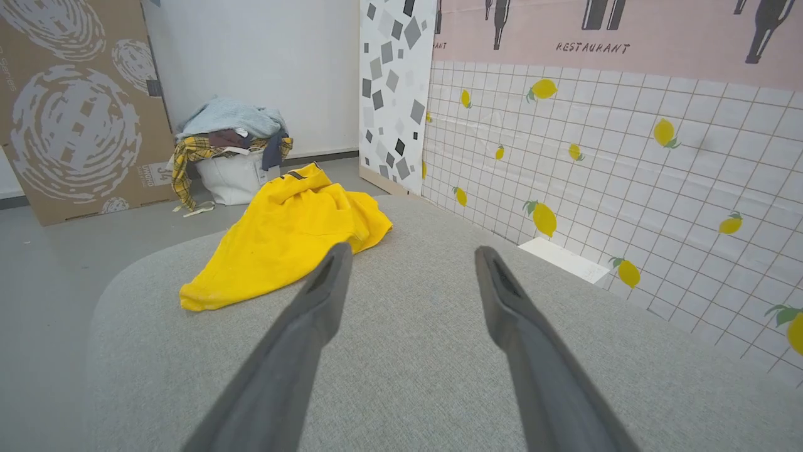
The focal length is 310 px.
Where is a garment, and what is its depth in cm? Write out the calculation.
Pixel: (224, 113)
Edge pixels: (187, 119), (281, 116)
Apparent size = sqrt((281 - 187)^2 + (119 - 116)^2) = 94 px
Physical size ≈ 39.3 cm
Depth = focal length * physical size / apparent size = 310 * 39.3 / 94 = 129.6 cm
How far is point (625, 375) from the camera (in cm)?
26.1
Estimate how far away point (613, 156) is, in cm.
75.2
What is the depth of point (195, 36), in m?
1.379
